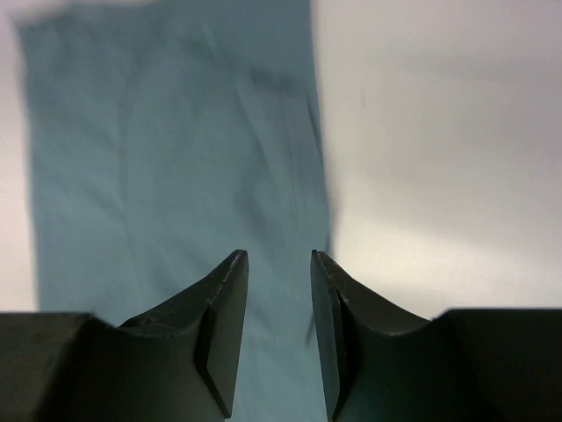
Q1. Find the depth of the spot at (267, 272).
A1. 25.7 cm

Q2. What's the distance to the cloth located at (176, 158) from the camera position?
A2. 28.2 cm

Q3. Note to self: check how much farther the spot at (400, 29) is from the camera than the spot at (211, 324).
A3. 17.4 cm

Q4. Is the spot at (144, 398) farther from the camera than the spot at (300, 62)? Write 1 for yes and 0 for no.
A4. 0

Q5. what depth is the spot at (89, 226) at
A5. 29.6 cm

Q6. Please report the distance between the lens and the spot at (193, 214).
A6. 27.4 cm

